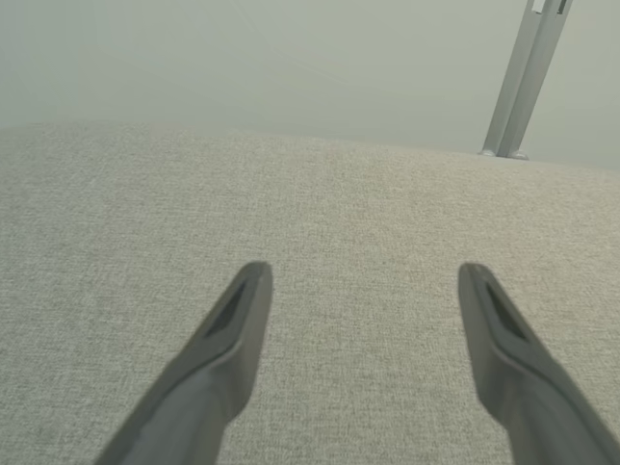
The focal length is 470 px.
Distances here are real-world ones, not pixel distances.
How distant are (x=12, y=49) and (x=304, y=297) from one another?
2.045 ft

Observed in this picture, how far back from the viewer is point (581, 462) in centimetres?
6.2

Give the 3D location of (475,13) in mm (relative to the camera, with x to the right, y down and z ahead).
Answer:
(229, -302, 649)

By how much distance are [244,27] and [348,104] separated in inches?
7.29

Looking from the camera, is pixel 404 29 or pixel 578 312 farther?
pixel 404 29

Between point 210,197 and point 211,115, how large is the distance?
1.450 feet

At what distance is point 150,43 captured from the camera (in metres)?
0.658

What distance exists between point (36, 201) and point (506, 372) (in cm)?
30.5

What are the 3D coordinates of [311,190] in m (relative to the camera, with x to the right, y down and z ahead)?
(0.002, -0.029, 0.337)

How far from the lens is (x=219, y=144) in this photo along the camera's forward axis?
1.275ft

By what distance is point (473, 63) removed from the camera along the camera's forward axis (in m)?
0.696

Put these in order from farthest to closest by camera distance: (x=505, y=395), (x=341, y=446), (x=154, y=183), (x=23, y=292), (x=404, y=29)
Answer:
(x=404, y=29) > (x=154, y=183) > (x=23, y=292) > (x=341, y=446) > (x=505, y=395)

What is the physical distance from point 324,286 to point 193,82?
1.743 feet

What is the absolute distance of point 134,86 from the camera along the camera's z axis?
0.694 meters

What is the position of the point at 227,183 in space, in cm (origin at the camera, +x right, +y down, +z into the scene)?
(-5.6, -3.3, 33.7)

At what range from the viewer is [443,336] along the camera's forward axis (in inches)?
8.95

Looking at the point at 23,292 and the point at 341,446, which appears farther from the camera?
the point at 23,292

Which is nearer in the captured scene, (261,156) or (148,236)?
(148,236)

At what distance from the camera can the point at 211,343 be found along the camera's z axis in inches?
3.37

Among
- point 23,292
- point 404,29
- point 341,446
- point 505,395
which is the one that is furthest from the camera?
point 404,29

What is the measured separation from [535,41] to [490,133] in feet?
0.505

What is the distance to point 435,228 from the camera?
12.05 inches

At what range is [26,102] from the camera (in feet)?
2.291
